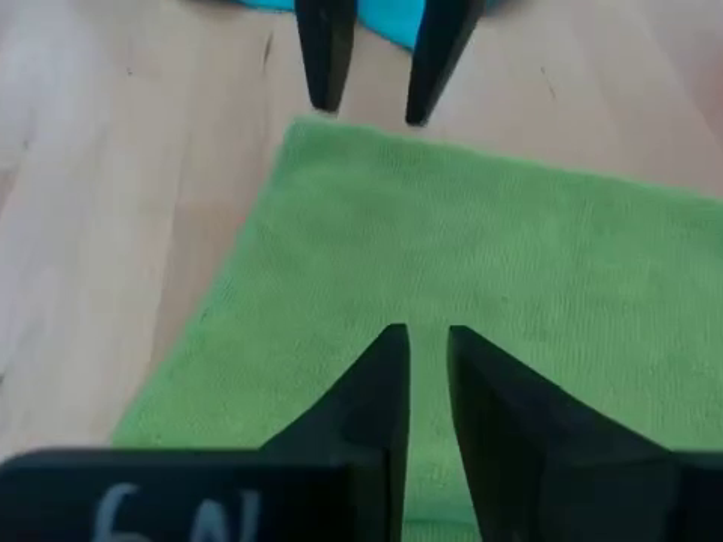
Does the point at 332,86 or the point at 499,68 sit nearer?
the point at 332,86

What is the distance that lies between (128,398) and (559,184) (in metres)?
0.22

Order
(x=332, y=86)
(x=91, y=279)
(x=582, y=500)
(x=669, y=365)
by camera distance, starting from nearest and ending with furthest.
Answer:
(x=582, y=500), (x=332, y=86), (x=669, y=365), (x=91, y=279)

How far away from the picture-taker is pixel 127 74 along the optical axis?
308mm

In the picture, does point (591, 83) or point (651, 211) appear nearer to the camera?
point (651, 211)

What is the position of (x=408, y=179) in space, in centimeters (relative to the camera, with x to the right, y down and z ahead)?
(2.4, -4.6, 24.7)

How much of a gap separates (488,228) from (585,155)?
69mm

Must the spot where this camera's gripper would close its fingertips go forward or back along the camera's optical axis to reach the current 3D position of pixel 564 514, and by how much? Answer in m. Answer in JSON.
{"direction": "back", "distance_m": 0.058}

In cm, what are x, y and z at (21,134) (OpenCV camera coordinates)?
(-19.7, -7.9, 28.8)

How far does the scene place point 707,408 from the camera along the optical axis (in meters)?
0.18

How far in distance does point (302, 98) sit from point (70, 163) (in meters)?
0.13

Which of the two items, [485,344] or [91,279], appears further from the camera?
[91,279]

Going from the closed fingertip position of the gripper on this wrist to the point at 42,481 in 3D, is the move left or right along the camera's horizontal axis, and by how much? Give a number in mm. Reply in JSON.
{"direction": "left", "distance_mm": 38}

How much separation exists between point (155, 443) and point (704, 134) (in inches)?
11.69

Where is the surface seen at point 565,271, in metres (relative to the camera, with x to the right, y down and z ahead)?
(0.090, 0.000, 0.213)

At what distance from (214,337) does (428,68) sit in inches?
5.68

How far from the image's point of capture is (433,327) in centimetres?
20.5

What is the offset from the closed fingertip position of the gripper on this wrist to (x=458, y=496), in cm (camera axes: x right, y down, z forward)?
(2.0, 6.1, 6.2)

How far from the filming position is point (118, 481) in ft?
0.12

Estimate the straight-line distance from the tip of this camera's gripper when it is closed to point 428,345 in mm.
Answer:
94

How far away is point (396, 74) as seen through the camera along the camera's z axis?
0.29 m

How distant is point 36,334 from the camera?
0.22 m

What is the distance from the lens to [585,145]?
0.815 ft

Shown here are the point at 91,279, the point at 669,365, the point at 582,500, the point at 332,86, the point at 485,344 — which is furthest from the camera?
the point at 91,279

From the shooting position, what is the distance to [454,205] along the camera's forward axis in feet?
0.77

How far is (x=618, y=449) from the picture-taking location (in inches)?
2.17

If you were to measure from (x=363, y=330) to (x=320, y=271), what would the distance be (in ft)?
0.12
